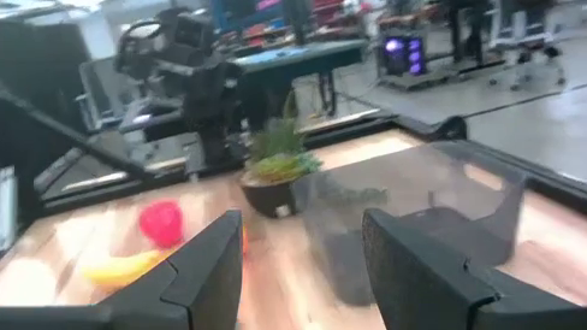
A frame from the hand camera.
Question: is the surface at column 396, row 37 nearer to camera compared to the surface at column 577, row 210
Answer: nope

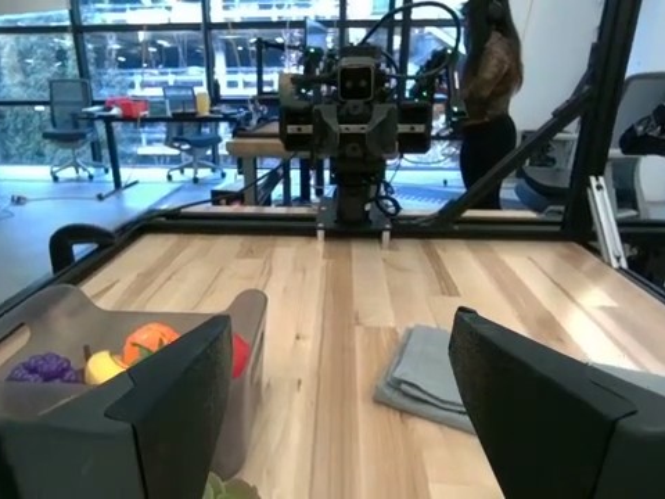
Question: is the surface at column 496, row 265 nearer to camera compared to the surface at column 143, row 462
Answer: nope

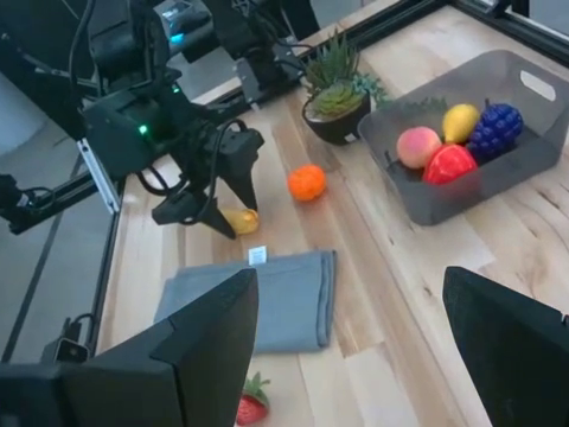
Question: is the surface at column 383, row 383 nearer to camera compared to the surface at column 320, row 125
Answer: yep

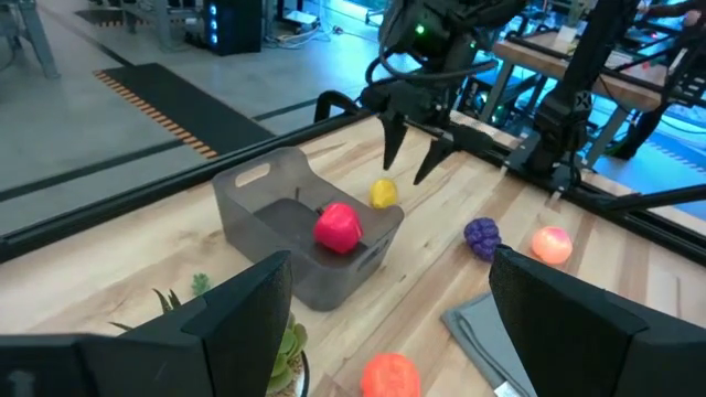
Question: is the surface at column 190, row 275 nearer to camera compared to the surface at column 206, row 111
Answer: yep

